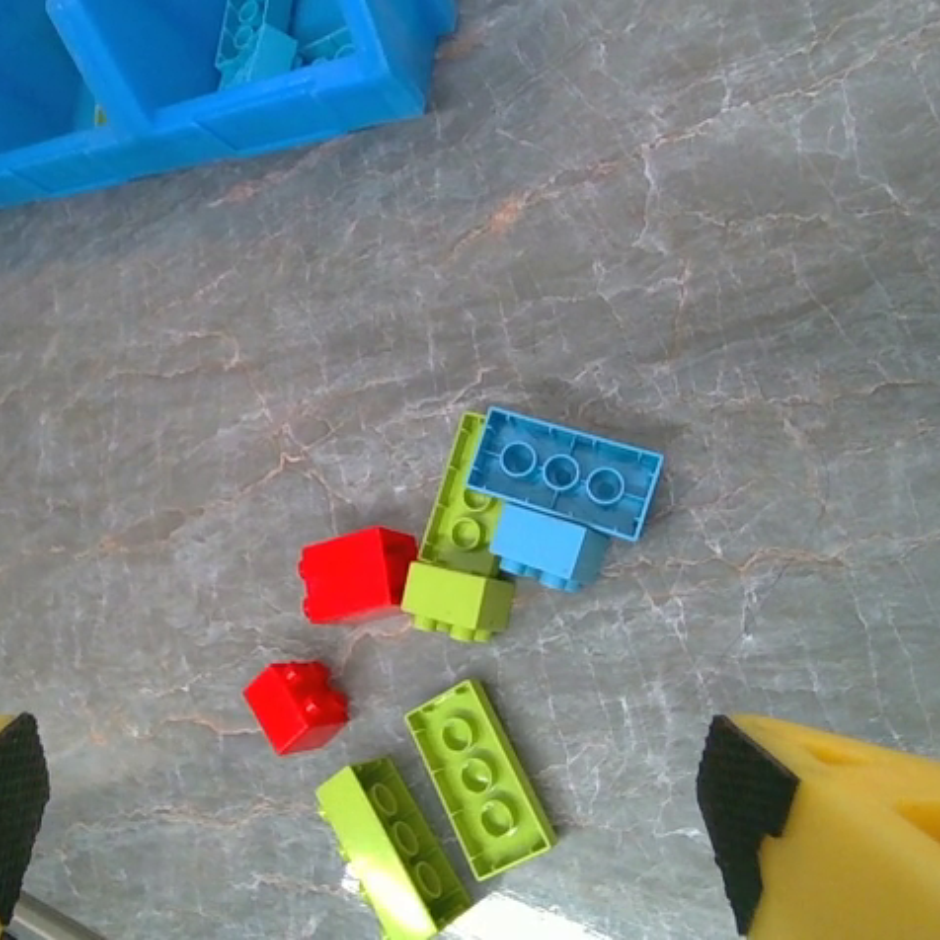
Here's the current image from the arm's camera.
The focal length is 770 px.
the light blue brick near (x=559, y=553) max extent (cm): 4.1
the light blue brick near (x=559, y=553) width across (cm): 2.4
direct distance the light blue brick near (x=559, y=553)–the long lime brick near (x=498, y=816) (cm): 10.1
estimated depth of the long lime brick near (x=498, y=816) (cm): 28.1
